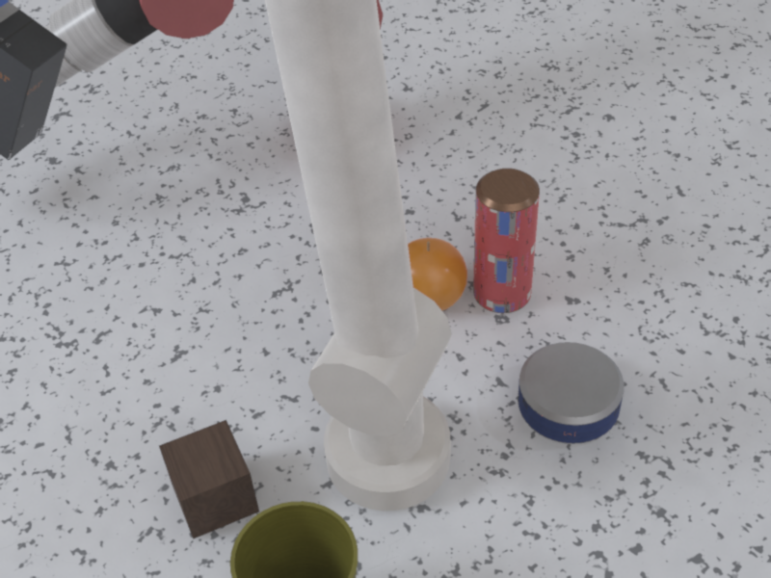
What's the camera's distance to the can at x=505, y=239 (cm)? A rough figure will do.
The range from the camera to the can at x=505, y=239 is 92 centimeters.
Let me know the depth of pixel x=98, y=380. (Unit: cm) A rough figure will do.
Looking through the camera, pixel x=98, y=380 is about 96 centimeters away.
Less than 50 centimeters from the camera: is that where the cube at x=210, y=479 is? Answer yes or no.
no
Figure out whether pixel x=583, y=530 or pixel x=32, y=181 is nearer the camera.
From the camera's viewpoint, the closer of pixel x=32, y=181 and pixel x=583, y=530 is pixel x=583, y=530.
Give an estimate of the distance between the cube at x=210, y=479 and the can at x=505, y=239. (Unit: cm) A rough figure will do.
The direct distance between the cube at x=210, y=479 and the can at x=505, y=239 works out to 31 centimeters.
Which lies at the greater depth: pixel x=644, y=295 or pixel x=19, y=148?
Of pixel x=644, y=295 and pixel x=19, y=148, the more distant from the viewpoint is pixel x=644, y=295.
